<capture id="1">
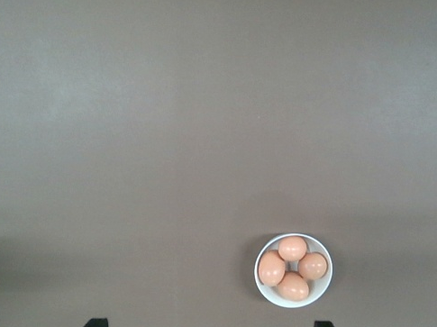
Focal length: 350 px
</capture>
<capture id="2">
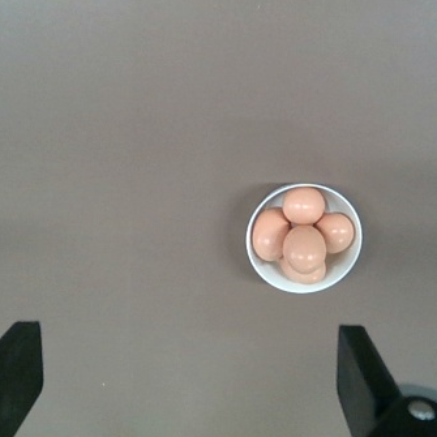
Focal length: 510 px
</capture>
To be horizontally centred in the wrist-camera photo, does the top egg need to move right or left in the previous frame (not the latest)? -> left
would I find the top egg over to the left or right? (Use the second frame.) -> right
